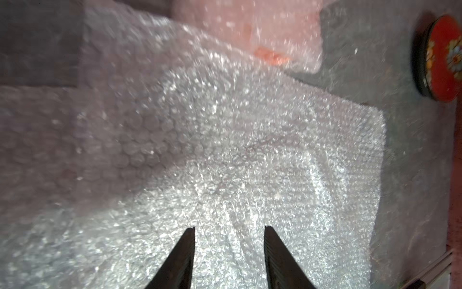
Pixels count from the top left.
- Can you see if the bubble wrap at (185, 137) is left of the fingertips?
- yes
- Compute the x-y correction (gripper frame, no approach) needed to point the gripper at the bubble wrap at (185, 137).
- It's 0.041 metres left and 0.024 metres up.
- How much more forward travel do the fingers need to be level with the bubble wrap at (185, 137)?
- Around 0.074 metres forward.
